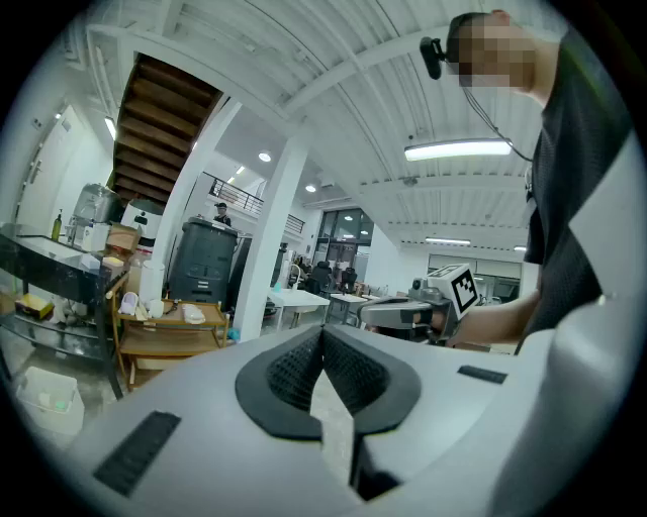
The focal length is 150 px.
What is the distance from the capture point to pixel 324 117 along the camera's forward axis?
1.521m

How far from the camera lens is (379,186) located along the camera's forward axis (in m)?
2.606

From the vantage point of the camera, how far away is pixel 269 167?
3.865 metres

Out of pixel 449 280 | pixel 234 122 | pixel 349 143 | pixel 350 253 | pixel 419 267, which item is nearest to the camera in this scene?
pixel 449 280

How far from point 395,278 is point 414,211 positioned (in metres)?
2.948

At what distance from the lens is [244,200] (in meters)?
5.626

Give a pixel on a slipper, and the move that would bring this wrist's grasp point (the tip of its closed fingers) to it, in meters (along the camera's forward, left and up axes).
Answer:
[192, 316], offset (0.544, 0.715, -0.292)

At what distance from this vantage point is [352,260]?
6272 millimetres

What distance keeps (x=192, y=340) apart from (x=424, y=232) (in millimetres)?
5313

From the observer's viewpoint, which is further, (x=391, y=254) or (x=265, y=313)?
(x=391, y=254)

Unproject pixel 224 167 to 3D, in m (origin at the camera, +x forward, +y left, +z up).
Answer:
(4.057, 3.119, 2.816)

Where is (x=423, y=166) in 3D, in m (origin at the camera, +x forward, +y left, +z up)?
(1.870, -1.540, 1.335)

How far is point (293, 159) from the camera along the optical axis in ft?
5.063

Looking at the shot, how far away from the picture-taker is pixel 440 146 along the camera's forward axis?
1.140 meters

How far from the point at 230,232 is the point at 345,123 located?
1.888m

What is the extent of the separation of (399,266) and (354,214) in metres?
2.959

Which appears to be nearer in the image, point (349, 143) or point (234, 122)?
point (349, 143)

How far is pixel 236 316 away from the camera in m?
1.396
